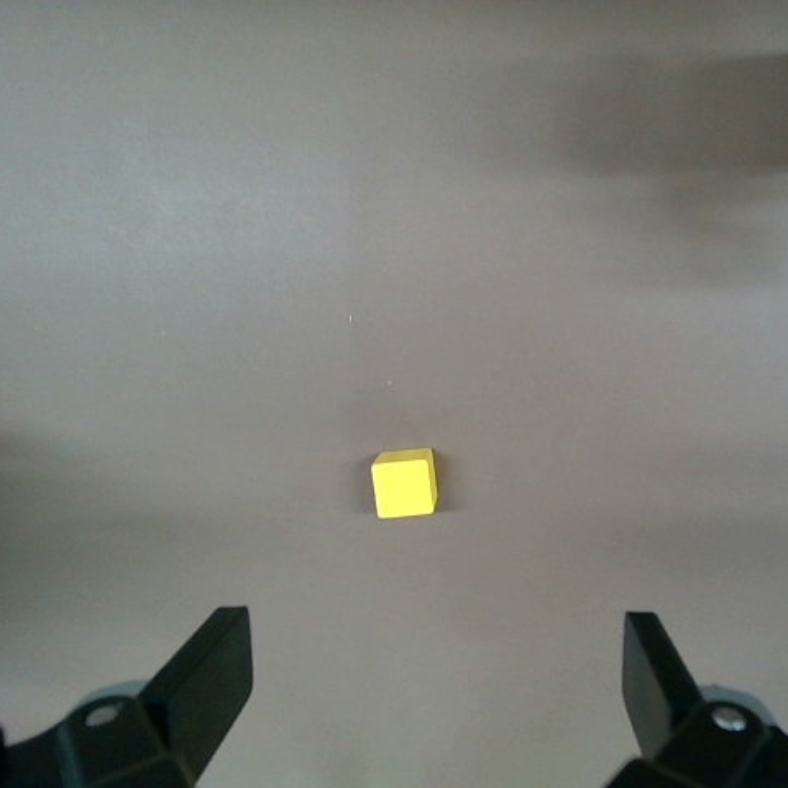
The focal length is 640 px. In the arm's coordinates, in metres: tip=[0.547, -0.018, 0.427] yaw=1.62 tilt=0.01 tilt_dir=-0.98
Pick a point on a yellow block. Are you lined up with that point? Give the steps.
Yellow block: at (403, 475)
Going straight down, the gripper lands at: (474, 404)
Error right in the picture ≈ -0.061 m
Error up in the picture ≈ -0.053 m
Picture right, in the arm's axes = (cos(yaw), sin(yaw)) = (cos(1.62), sin(1.62)) = (-0.049, 0.999)
Picture up, in the arm's axes = (-sin(yaw), cos(yaw)) = (-0.999, -0.049)
Move = error right * picture right + error up * picture up = -0.061 * (-0.049, 0.999) + (-0.053) * (-0.999, -0.049) = (0.056, -0.058) m
Target = tip + move = (0.547, -0.018) + (0.056, -0.058) = (0.603, -0.076) m
Length of the move = sqrt(0.056^2 + (-0.058)^2) = 0.081 m
Lined up (within 0.02 m)? 0.081 >= 0.02, so no
